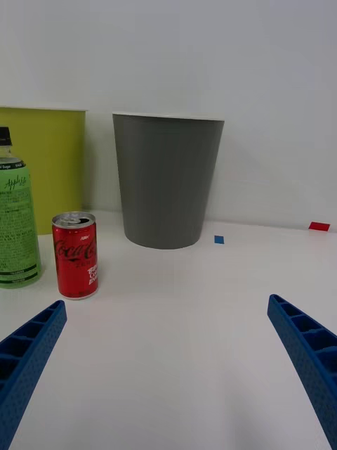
(1) Suppose the image is mirrored across its vertical midline. Is the red can @ column 75, row 241 then right or left of centre?
A: left
B: right
Solution: B
(2) If an opening were sized for the red can @ column 75, row 241 but the gray bin @ column 165, row 178 needed to pass through, would it be too narrow or too wide?
A: too wide
B: too narrow
Solution: B
(3) If x-coordinates increased from the right edge toward the left edge, would the red can @ column 75, row 241 have a lower x-coordinate than the green-labelled plastic bottle @ column 19, row 247?
A: yes
B: no
Solution: A
(4) Suppose the red can @ column 75, row 241 gets the label 'larger item' and the gray bin @ column 165, row 178 gets 'smaller item'. Is that labeling mistaken?
A: no
B: yes
Solution: B
